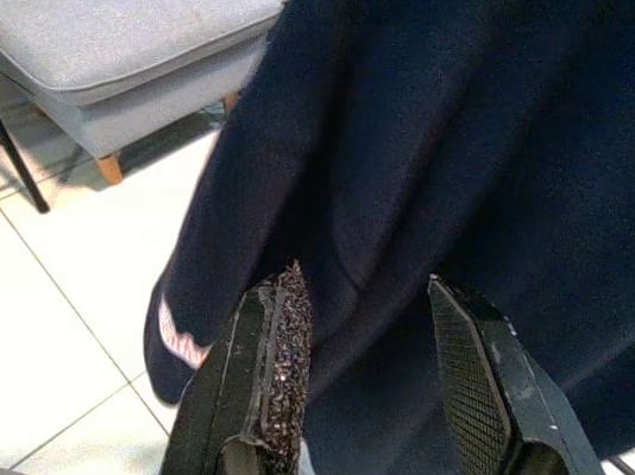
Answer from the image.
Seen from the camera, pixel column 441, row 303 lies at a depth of 10 centimetres.
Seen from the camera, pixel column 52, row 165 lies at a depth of 107 centimetres.
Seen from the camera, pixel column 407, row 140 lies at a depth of 11 centimetres.
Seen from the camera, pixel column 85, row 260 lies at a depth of 95 centimetres.
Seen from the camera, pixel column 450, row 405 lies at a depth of 10 centimetres.
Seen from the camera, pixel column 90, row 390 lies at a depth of 81 centimetres.
